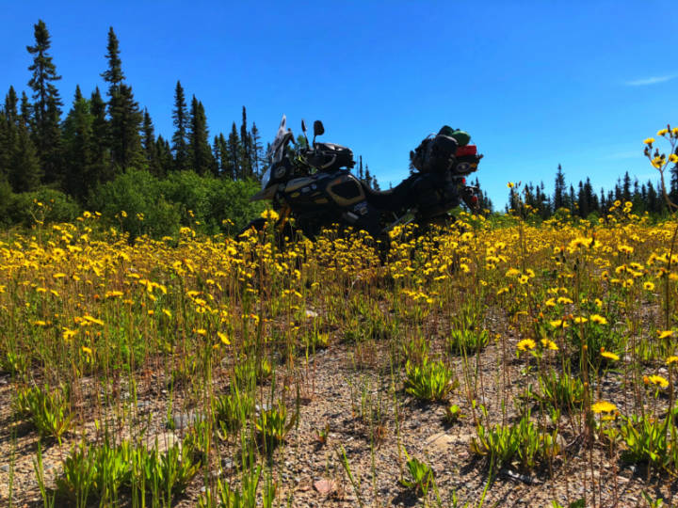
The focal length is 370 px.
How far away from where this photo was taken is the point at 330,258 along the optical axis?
19.0 feet

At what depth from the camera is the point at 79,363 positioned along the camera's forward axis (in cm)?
314

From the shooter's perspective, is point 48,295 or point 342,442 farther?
point 48,295

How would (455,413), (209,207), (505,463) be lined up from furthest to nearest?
(209,207)
(455,413)
(505,463)

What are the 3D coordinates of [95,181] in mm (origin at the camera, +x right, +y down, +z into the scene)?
(-25660, -7693, 39375)

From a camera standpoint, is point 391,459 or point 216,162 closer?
point 391,459

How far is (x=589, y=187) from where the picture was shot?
70.6 meters

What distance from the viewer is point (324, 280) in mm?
5434

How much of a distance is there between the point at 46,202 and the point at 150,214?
9.19 metres

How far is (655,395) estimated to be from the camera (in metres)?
2.36

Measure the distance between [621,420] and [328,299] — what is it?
3.31 m

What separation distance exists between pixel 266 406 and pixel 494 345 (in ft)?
7.75

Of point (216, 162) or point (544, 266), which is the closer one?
point (544, 266)

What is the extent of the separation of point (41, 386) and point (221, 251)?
252 centimetres

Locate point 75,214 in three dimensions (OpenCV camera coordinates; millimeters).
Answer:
(-14808, -2252, 21016)

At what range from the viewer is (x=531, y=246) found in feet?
17.9

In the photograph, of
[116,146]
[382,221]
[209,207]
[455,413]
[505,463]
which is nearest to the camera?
[505,463]

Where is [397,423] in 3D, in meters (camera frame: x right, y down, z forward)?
(0.36, 1.04, 2.28)

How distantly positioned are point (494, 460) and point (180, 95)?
214 feet

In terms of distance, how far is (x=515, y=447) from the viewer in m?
2.00

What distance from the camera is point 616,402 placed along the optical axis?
2461 millimetres

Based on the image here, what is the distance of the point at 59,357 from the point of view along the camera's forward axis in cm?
326

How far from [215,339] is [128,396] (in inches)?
36.2
